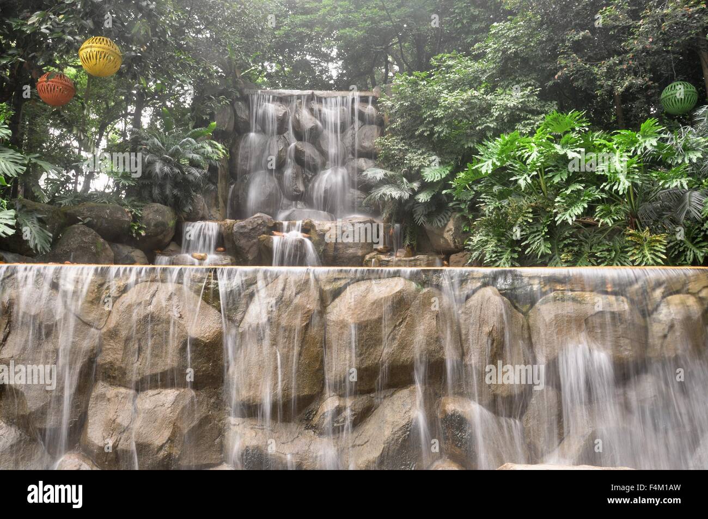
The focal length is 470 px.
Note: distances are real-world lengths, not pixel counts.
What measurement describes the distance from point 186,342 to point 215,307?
1.52 ft

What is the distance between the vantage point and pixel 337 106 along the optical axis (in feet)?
48.0

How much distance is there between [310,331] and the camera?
5090 millimetres

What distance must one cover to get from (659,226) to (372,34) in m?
15.3

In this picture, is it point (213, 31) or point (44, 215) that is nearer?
point (44, 215)

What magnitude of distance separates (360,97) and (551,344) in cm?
1161

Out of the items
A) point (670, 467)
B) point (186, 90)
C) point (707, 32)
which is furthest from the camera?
point (186, 90)

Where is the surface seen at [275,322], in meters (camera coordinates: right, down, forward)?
(-0.84, 0.68, 5.07)

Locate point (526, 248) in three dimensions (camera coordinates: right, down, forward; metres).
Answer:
(2.85, -0.19, 7.83)

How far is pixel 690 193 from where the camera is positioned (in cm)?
678

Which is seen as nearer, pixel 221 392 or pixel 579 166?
pixel 221 392

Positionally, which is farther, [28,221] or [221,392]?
[28,221]

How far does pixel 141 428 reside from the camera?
476cm

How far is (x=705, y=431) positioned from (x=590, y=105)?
29.5ft

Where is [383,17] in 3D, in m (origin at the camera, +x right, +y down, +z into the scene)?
(1.13, -9.41, 18.41)

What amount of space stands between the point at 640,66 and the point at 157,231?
1064 centimetres

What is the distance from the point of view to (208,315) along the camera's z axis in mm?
5059

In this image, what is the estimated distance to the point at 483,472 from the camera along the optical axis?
4469 millimetres

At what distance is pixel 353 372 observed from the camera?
198 inches

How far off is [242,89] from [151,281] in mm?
10714

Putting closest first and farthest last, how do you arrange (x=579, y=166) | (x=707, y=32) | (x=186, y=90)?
(x=579, y=166)
(x=707, y=32)
(x=186, y=90)

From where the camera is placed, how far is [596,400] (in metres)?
5.02

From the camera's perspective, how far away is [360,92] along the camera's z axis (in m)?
15.2
